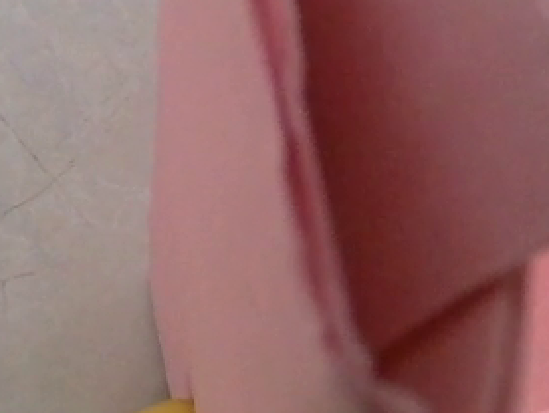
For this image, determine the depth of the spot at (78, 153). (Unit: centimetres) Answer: ~12.8 centimetres
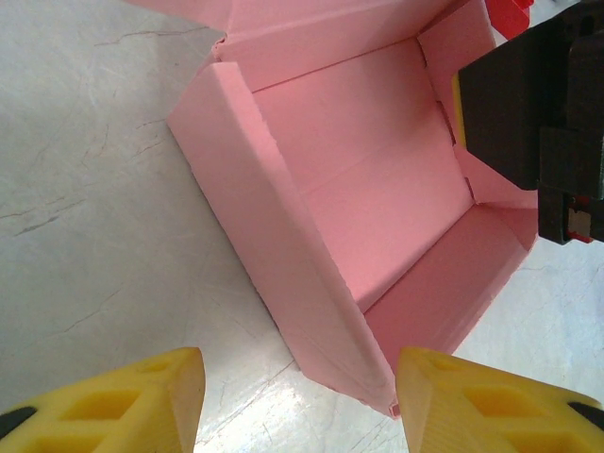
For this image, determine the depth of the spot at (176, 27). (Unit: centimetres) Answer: ~12.1 centimetres
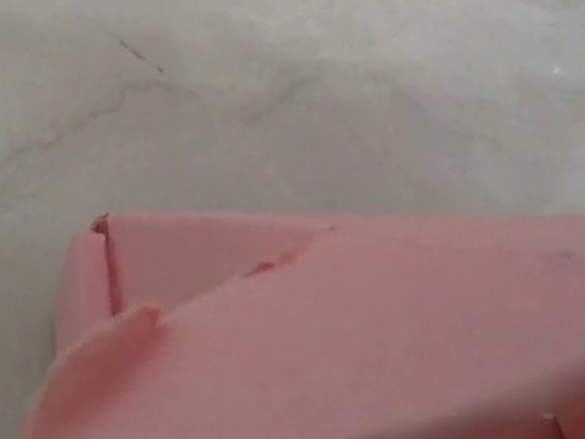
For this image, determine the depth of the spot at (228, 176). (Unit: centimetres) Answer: ~22.3 centimetres
